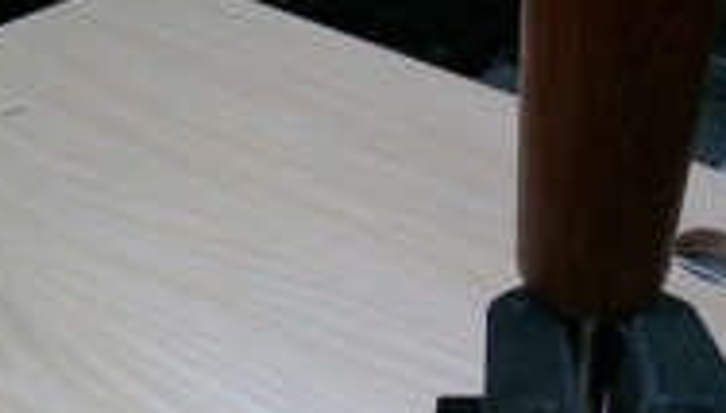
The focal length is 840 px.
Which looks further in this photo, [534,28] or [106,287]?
[106,287]

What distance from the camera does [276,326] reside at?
43.5 cm

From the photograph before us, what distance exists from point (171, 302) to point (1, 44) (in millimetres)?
325

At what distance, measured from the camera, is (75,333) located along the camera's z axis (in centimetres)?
43.7

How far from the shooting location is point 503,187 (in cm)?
52.1

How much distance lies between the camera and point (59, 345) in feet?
1.415

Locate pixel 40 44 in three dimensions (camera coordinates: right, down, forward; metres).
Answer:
(-0.231, -0.116, 0.680)

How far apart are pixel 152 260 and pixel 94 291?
0.034 meters

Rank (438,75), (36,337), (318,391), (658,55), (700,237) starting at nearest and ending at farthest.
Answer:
(658,55), (318,391), (36,337), (700,237), (438,75)

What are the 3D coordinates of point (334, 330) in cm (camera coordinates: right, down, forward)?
(-1.3, 6.3, 42.9)

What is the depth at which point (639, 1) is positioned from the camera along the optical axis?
7.2 centimetres

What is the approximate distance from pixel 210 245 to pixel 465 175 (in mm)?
161

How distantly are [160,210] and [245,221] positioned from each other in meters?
0.051

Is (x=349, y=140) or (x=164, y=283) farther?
(x=349, y=140)

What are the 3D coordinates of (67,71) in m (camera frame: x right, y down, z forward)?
(-0.203, -0.092, 0.649)

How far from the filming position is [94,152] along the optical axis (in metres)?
0.566

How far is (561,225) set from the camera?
8.7cm

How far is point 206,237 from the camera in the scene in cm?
49.4

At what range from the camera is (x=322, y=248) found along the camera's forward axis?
0.481 metres

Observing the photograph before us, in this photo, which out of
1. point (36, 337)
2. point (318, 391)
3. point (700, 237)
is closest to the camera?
point (318, 391)

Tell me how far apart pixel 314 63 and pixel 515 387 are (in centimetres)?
58.8

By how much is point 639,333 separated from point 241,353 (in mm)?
350

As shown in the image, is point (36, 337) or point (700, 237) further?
point (700, 237)
